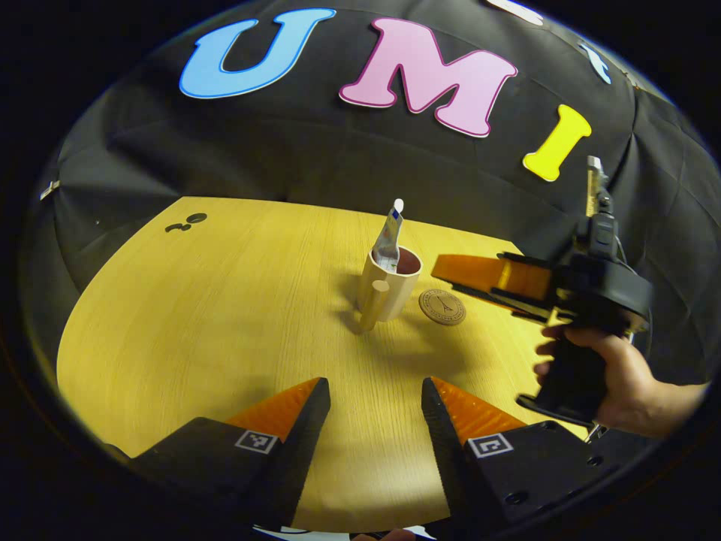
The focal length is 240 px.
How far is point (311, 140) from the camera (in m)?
0.43
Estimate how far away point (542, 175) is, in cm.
52.4
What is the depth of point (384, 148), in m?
0.46
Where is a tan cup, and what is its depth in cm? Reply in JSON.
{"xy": [402, 279], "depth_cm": 30.1}
